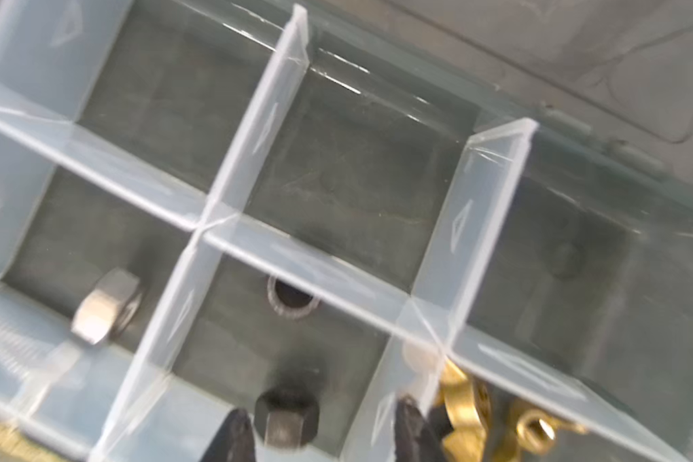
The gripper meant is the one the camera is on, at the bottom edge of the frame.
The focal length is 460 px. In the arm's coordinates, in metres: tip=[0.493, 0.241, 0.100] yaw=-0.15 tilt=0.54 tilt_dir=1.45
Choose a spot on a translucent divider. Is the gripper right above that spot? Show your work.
Translucent divider: at (469, 219)
Going straight down, the gripper lands at: (326, 341)
Error right in the picture ≈ 0.042 m
Error up in the picture ≈ 0.044 m
Picture right, in the arm's axes = (cos(yaw), sin(yaw)) = (cos(-0.15), sin(-0.15)) = (0.989, -0.149)
Picture up, in the arm's axes = (-sin(yaw), cos(yaw)) = (0.149, 0.989)
Move = error right × picture right + error up × picture up = 0.042 × (0.989, -0.149) + 0.044 × (0.149, 0.989) = (0.048, 0.037) m
Target = tip + move = (0.493, 0.241) + (0.048, 0.037) = (0.541, 0.278) m
Length of the move = √(0.048² + 0.037²) = 0.061 m
Lined up (within 0.02 m)? 0.061 ≥ 0.02, so no
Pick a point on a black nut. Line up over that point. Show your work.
Black nut: at (286, 417)
Going straight down, the gripper lands at: (326, 341)
Error right in the picture ≈ -0.014 m
Error up in the picture ≈ -0.019 m
Picture right, in the arm's axes = (cos(yaw), sin(yaw)) = (cos(-0.15), sin(-0.15)) = (0.989, -0.149)
Picture up, in the arm's axes = (-sin(yaw), cos(yaw)) = (0.149, 0.989)
Move = error right × picture right + error up × picture up = -0.014 × (0.989, -0.149) + (-0.019) × (0.149, 0.989) = (-0.017, -0.017) m
Target = tip + move = (0.493, 0.241) + (-0.017, -0.017) = (0.476, 0.224) m
Length of the move = √((-0.017)² + (-0.017)²) = 0.024 m
Lined up before the move (within 0.02 m)? 0.024 ≥ 0.02, so no
